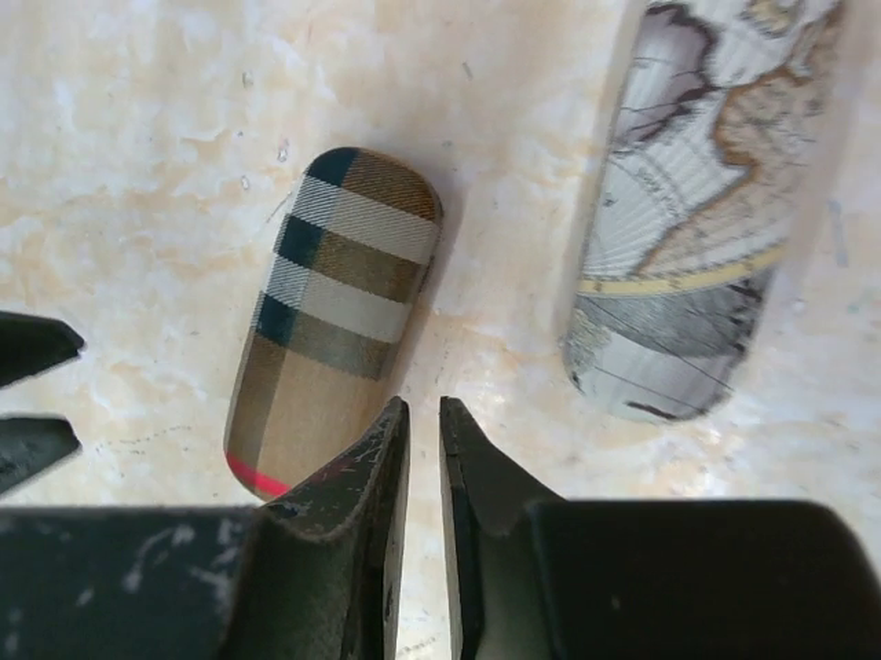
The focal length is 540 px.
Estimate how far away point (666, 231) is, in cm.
17.0
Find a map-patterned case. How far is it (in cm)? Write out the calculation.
Position in the image: (730, 79)
Opposite edges: (603, 174), (792, 224)
Span in pixels = sqrt((792 - 603)^2 + (224 - 174)^2) = 196 px
Physical span ≈ 6.1 cm
Depth = focal length * physical span / span in pixels = 540 * 6.1 / 196 = 16.8 cm
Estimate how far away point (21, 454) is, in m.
0.135
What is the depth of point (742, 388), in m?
0.205
